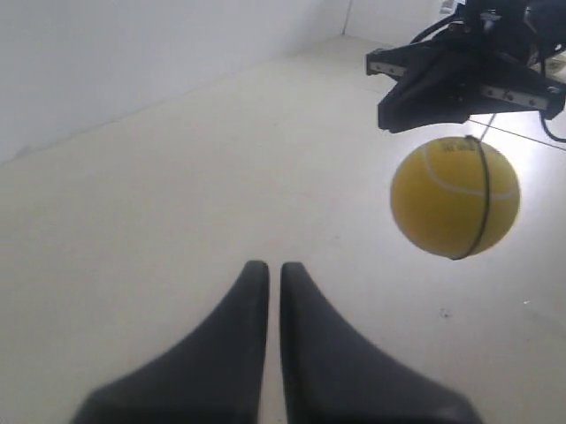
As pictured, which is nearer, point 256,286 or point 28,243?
point 256,286

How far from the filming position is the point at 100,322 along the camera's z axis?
1.087 feet

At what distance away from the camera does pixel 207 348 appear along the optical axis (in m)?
0.07

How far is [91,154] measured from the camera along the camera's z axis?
20.75 inches

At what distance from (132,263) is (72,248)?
57 millimetres

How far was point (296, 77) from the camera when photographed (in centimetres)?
87.2

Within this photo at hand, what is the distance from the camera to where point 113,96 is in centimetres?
57.1

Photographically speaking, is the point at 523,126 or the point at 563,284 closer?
the point at 563,284

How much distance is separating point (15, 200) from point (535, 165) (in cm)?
69.7

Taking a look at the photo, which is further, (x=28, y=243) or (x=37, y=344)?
(x=28, y=243)

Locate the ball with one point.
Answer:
(454, 196)

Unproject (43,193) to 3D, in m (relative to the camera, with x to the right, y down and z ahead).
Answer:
(-0.245, 0.001, 0.452)

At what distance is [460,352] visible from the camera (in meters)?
0.35

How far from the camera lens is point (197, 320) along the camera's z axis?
34.4 centimetres

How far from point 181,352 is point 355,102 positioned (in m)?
0.77

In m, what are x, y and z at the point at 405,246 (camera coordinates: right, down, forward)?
(0.130, 0.057, 0.457)

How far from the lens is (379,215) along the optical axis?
50.0 centimetres

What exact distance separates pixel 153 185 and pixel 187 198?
0.04 meters
